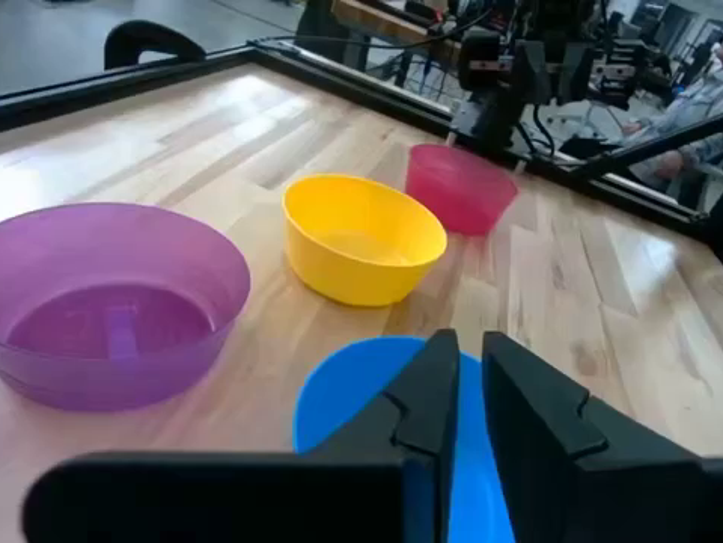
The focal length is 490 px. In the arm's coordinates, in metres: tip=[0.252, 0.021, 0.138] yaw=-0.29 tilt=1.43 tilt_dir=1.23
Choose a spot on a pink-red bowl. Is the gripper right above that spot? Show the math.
Pink-red bowl: pixel (461, 184)
Going straight down, the gripper lands: below the picture
Gap right in the picture ≈ 0.050 m
Gap up in the picture ≈ 0.389 m
Picture right, in the arm's axes = (cos(yaw), sin(yaw)) = (cos(-0.29), sin(-0.29)) = (0.958, -0.286)
Picture up, in the arm's axes = (-sin(yaw), cos(yaw)) = (0.286, 0.958)
Move = gap right × picture right + gap up × picture up = 0.050 × (0.958, -0.286) + 0.389 × (0.286, 0.958) = (0.159, 0.358) m
Goal = tip + move = (0.252, 0.021) + (0.159, 0.358) = (0.411, 0.379) m
Length of the move = √(0.159² + 0.358²) = 0.392 m
Lined up (within 0.02 m)? 0.392 ≥ 0.02, so no
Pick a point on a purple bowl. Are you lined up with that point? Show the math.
Purple bowl: pixel (101, 302)
Going straight down, the gripper lands: below the picture
Gap right in the picture ≈ -0.151 m
Gap up in the picture ≈ 0.133 m
Picture right, in the arm's axes = (cos(yaw), sin(yaw)) = (cos(-0.29), sin(-0.29)) = (0.958, -0.286)
Picture up, in the arm's axes = (-sin(yaw), cos(yaw)) = (0.286, 0.958)
Move = gap right × picture right + gap up × picture up = -0.151 × (0.958, -0.286) + 0.133 × (0.286, 0.958) = (-0.107, 0.171) m
Goal = tip + move = (0.252, 0.021) + (-0.107, 0.171) = (0.145, 0.192) m
Length of the move = √((-0.107)² + 0.171²) = 0.202 m
Lined up (within 0.02 m)? 0.202 ≥ 0.02, so no
